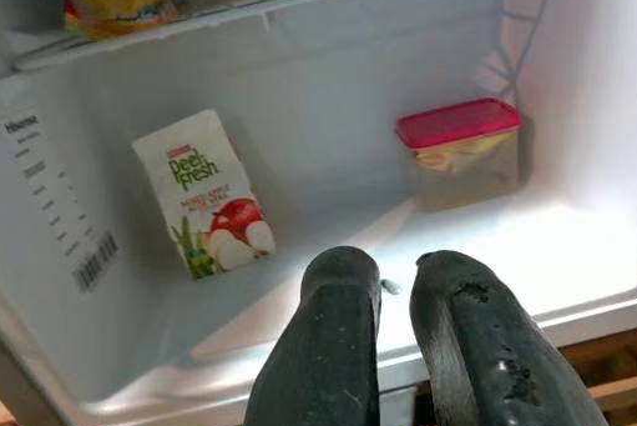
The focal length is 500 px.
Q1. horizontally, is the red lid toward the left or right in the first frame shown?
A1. right

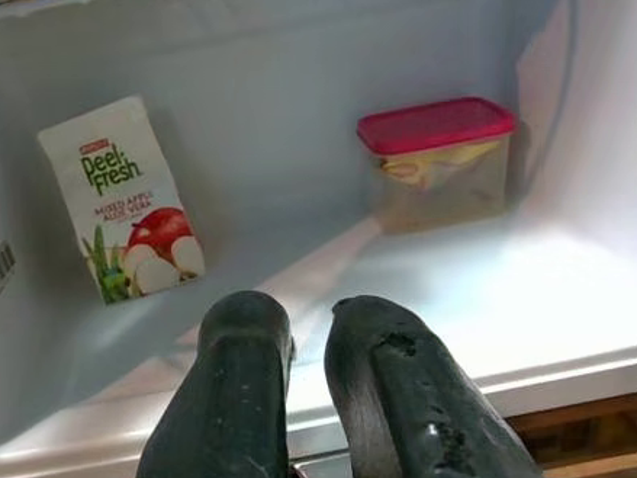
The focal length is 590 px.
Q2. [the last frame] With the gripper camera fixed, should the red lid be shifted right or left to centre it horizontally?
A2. left

